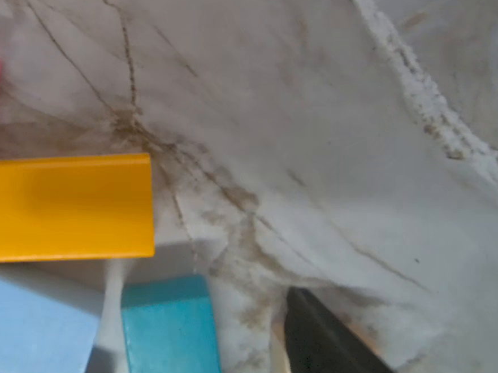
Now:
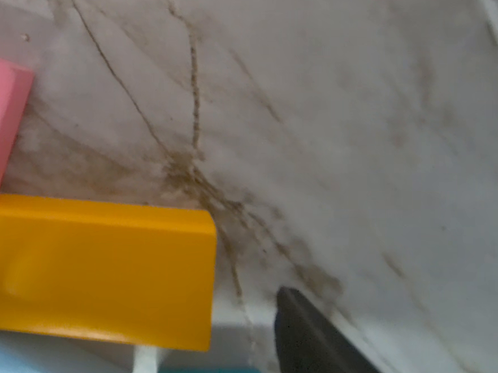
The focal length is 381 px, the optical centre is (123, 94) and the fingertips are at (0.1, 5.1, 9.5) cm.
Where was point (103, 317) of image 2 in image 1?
[71, 242]
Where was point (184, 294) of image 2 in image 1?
[131, 214]
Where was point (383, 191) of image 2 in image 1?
[281, 120]
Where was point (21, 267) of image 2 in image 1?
[3, 209]
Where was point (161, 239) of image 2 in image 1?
[109, 173]
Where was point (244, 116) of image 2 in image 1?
[169, 75]
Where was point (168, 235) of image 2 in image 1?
[113, 168]
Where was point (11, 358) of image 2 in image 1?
[2, 282]
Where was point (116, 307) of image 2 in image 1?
[81, 232]
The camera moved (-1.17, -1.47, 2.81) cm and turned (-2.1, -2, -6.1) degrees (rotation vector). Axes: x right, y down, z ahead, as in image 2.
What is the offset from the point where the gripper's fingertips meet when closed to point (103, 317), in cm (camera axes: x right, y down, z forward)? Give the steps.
Match in image 1: (71, 242)
Lens distortion: small
With the camera's turn undone = (71, 242) rotated by (2.1, 2, 6.1) degrees = (71, 220)
Disparity in y = 220 − 317 = -97 px
Pixels from centre = 220 − 94 = 126 px
Depth = (focal length × move down − pixels from centre × move ahead) ÷ disparity = (381 × (-1.47) − 126 × 2.81) ÷ (-97) = (-560.07 − 354.06) ÷ (-97) = -914.13 ÷ (-97) = 9.4 cm
Right of the camera ≈ -0.5 cm
Down from the camera ≈ 5.2 cm
From the fingertips = (right, down, depth) − fingertips = (-0.5, 5.2, 9.4) − (0.1, 5.1, 9.5) = (-0.6, 0.1, -0.1) cm
Between the fingers? yes
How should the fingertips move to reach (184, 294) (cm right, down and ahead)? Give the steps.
Match in image 1: (131, 214)
Lens distortion: small
With the camera's turn undone = (131, 214) rotated by (2.1, 2, 6.1) degrees = (132, 200)
Disparity in y = 200 − 294 = -94 px
Pixels from centre = 200 − 94 = 106 px
Depth = (focal length × move down − pixels from centre × move ahead) ÷ disparity = (381 × (-1.47) − 106 × 2.81) ÷ (-94) = (-560.07 − 297.86) ÷ (-94) = -857.93 ÷ (-94) = 9.1 cm
Right of the camera ≈ 1.5 cm
Down from the camera ≈ 4.5 cm
From the fingertips = (right, down, depth) − fingertips = (1.5, 4.5, 9.1) − (0.1, 5.1, 9.5) = (1.4, -0.6, -0.4) cm
Between the fingers? yes
